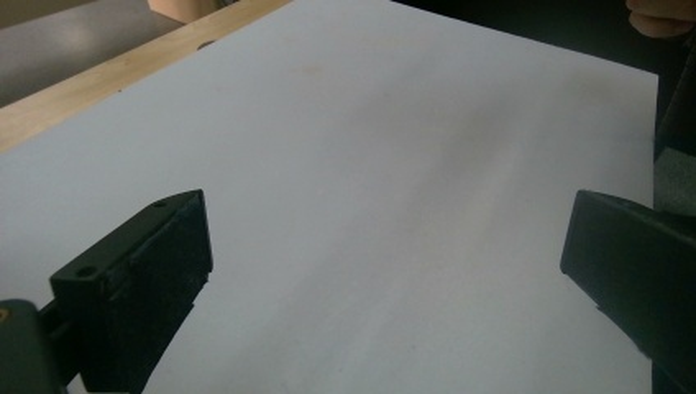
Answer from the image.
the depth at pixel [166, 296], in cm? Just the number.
7.3
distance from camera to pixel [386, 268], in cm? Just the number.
25.2
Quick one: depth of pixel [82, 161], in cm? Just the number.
30.3
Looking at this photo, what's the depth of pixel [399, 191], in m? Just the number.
0.300
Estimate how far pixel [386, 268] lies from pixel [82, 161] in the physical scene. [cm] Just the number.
27.2
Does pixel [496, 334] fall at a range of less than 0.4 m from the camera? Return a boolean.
true
